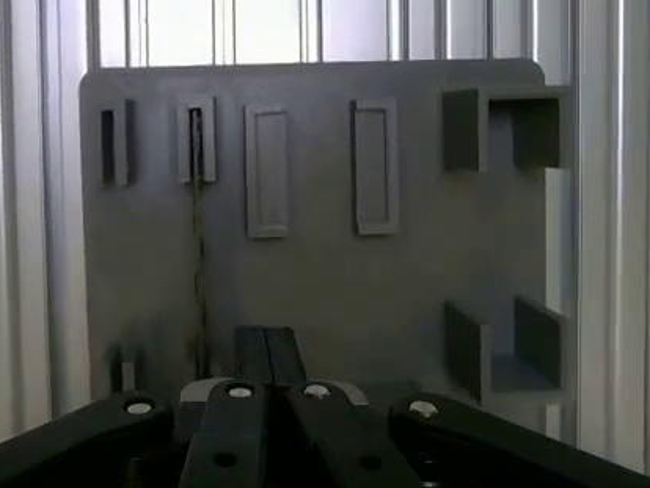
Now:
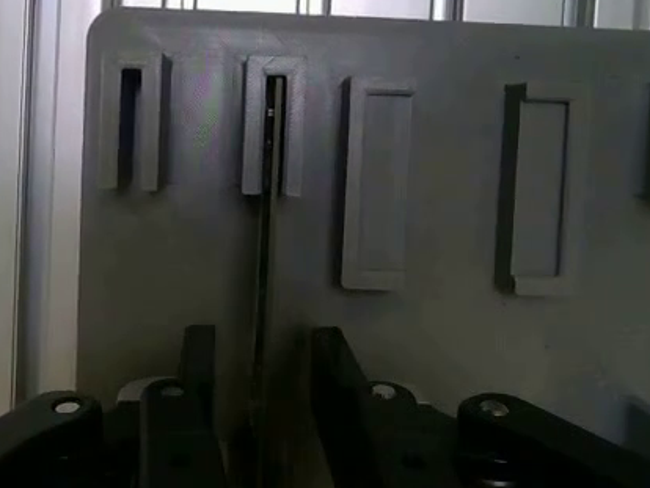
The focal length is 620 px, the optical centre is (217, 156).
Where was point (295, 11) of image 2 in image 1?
[210, 61]
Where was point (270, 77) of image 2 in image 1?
[190, 110]
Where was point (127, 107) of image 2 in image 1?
[106, 134]
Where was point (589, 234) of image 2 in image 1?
[410, 193]
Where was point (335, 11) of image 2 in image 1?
[237, 61]
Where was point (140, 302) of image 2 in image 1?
[124, 256]
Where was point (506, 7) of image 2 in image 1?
[349, 49]
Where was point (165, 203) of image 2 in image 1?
[136, 192]
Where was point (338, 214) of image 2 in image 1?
[246, 191]
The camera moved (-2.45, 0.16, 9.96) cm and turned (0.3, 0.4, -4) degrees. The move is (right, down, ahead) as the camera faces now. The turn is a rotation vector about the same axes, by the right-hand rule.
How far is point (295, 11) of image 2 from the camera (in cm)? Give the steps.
Match in image 1: (210, 61)
Lens distortion: small
Without the rotation = (210, 61) rotated by (-0.3, -0.4, 4) degrees = (212, 64)
Shift in x = 212 - 295 = -83 px
Pixels from centre = 212 - 217 = -5 px
Depth = (focal length * move right - pixels from centre * move ahead) / shift = (620 * (-2.45) - (-5) * 9.96) / (-83) = (-1519 - (-49.8)) / (-83) = -1469.2 / (-83) = 17.7 cm
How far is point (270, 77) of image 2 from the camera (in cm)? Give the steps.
Match in image 1: (190, 110)
Lens distortion: small
Without the rotation = (190, 110) rotated by (-0.3, -0.4, 4) degrees = (189, 111)
Shift in x = 189 - 270 = -81 px
Pixels from centre = 189 - 217 = -28 px
Depth = (focal length * move right - pixels from centre * move ahead) / shift = (620 * (-2.45) - (-28) * 9.96) / (-81) = (-1519 - (-278.88)) / (-81) = -1240.12 / (-81) = 15.3 cm
